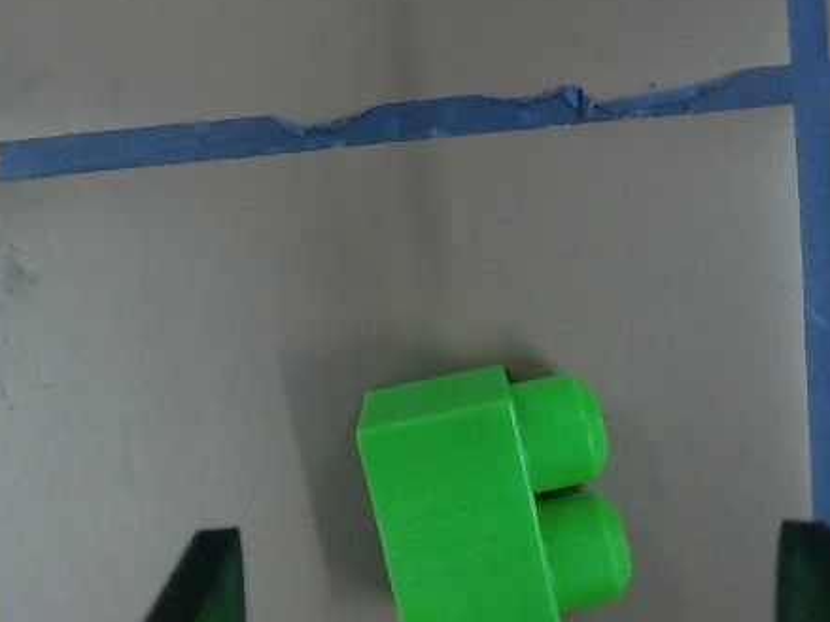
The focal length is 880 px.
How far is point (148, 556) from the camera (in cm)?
24.2
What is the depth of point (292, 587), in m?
0.244
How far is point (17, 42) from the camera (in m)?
0.225
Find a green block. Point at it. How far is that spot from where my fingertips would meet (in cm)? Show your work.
Where the fingertips would meet: pixel (505, 545), depth ≈ 16.0 cm
Green block: pixel (488, 560), depth ≈ 20.8 cm
Ahead = object depth - fingertip depth = 20.8 - 16.0 = 4.8 cm
Right of the fingertips ≈ 0.0 cm
Down from the fingertips ≈ 2.1 cm
Distance = √(ahead² + right² + down²) = √(4.8² + 0.0² + 2.1²) = 5.2 cm
